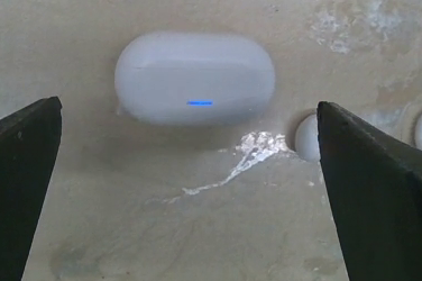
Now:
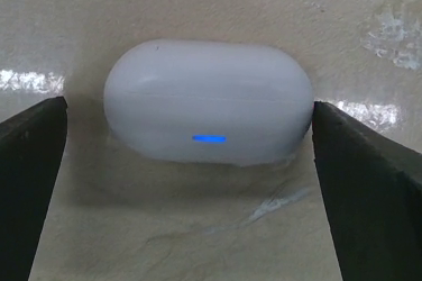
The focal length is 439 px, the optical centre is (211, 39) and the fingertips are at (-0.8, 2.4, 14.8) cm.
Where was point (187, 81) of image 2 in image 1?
[182, 60]
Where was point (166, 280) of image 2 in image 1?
[161, 237]
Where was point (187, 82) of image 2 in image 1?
[182, 60]
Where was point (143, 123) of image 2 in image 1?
[149, 92]
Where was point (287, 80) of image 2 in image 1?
[257, 61]
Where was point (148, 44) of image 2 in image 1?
[149, 34]
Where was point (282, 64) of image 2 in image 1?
[253, 49]
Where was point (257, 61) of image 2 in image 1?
[233, 44]
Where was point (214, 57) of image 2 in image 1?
[201, 42]
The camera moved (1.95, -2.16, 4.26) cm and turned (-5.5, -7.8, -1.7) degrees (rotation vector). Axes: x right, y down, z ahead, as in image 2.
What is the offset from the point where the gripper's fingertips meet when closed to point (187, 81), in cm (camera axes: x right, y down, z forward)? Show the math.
Match in image 1: (182, 60)
Lens distortion: small
Corrected for the turn = (182, 60) rotated by (5.5, 7.8, 1.7) degrees = (242, 18)
Shift in y = 18 - 81 = -63 px
Pixels from centre = 18 - 39 = -21 px
Depth = (focal length · move down - pixels from centre · move ahead) / shift = (439 · (-2.16) - (-21) · 4.26) / (-63) = (-948.24 - (-89.46)) / (-63) = -858.78 / (-63) = 13.6 cm
Right of the camera = (x - centre x) · depth / focal length = (187 - 211) · 13.6 / 439 = -0.7 cm
Down from the camera = (y - centre y) · depth / focal length = (81 - 39) · 13.6 / 439 = 1.3 cm
Offset = (right, down, depth) - fingertips = (-0.7, 1.3, 13.6) - (-0.8, 2.4, 14.8) = (0.1, -1.1, -1.2) cm
Would the fingertips close on that exact spot? maybe
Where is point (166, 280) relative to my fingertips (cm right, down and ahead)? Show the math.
Match in image 1: (161, 237)
Lens distortion: small
Corrected for the turn = (161, 237) rotated by (5.5, 7.8, 1.7) degrees = (217, 186)
Shift in y = 186 - 280 = -94 px
Pixels from centre = 186 - 39 = 147 px
Depth = (focal length · move down - pixels from centre · move ahead) / shift = (439 · (-2.16) - 147 · 4.26) / (-94) = (-948.24 - 626.22) / (-94) = -1574.46 / (-94) = 16.7 cm
Right of the camera = (x - centre x) · depth / focal length = (166 - 211) · 16.7 / 439 = -1.7 cm
Down from the camera = (y - centre y) · depth / focal length = (280 - 39) · 16.7 / 439 = 9.2 cm
Offset = (right, down, depth) - fingertips = (-1.7, 9.2, 16.7) - (-0.8, 2.4, 14.8) = (-0.9, 6.8, 1.9) cm
Would the fingertips close on that exact spot? no
